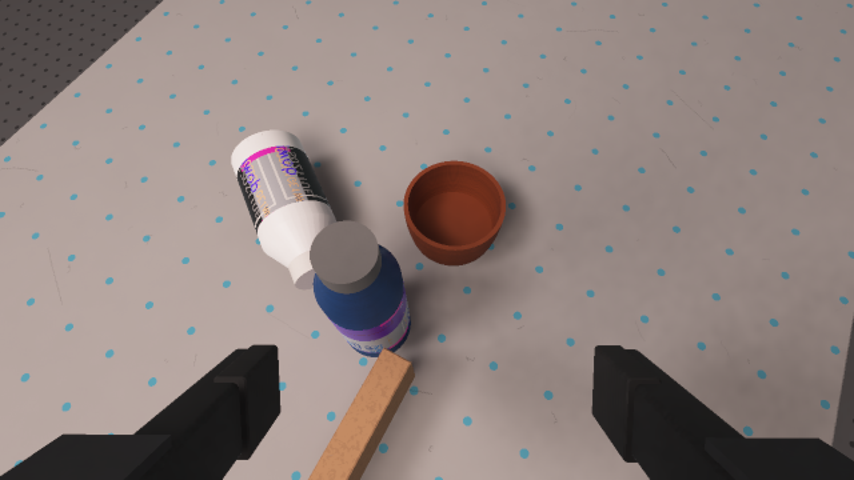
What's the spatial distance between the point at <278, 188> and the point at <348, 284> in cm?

13.1 cm

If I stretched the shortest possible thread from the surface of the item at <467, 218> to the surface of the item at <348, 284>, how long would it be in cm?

3.2 cm

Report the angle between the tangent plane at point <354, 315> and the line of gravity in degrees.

21 degrees

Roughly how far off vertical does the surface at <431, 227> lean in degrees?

90 degrees

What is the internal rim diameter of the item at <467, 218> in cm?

6.2 cm

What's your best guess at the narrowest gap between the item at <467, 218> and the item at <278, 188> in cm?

4.7 cm

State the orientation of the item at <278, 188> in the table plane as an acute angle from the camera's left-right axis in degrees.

64 degrees

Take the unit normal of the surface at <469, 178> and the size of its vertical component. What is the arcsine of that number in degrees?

4 degrees

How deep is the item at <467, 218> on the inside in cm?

3.3 cm

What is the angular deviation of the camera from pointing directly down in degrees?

25 degrees

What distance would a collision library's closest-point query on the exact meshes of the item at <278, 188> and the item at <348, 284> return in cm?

1.6 cm

